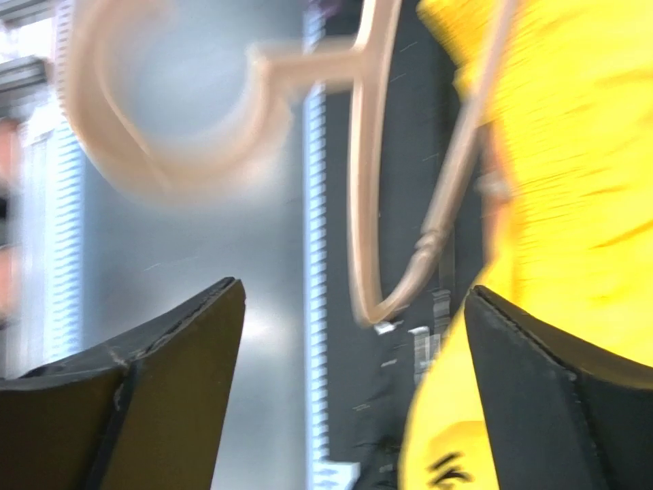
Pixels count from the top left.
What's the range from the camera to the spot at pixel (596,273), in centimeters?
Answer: about 29.3 centimeters
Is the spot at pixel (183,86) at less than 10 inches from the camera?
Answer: no
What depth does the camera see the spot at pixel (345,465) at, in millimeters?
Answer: about 404 millimeters
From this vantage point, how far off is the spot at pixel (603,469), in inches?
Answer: about 2.5 inches
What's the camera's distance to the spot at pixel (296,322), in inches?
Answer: about 17.0 inches
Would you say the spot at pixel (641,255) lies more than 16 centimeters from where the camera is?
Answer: yes
